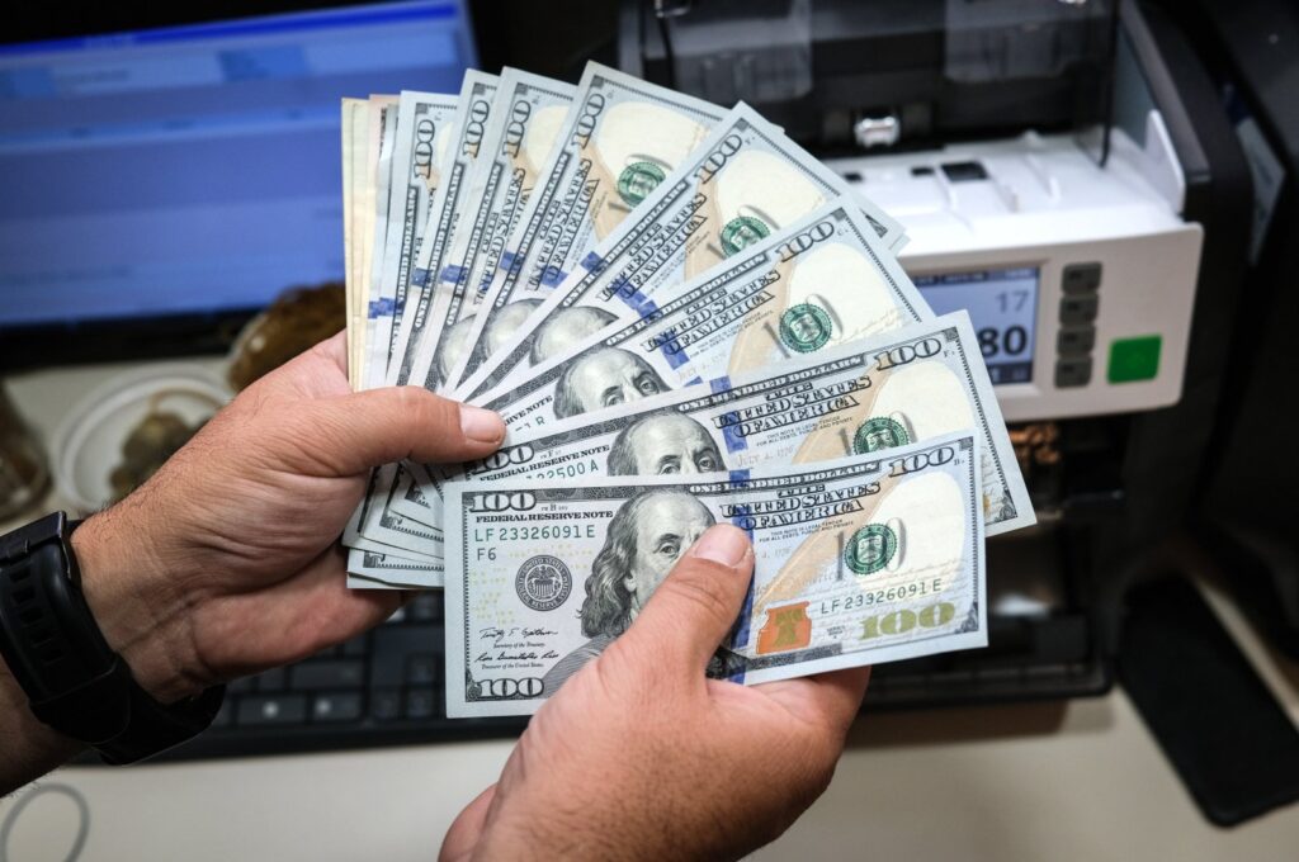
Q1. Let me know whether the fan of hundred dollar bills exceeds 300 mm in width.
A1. No

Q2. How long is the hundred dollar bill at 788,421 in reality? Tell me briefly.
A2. Somewhere around 177 mm.

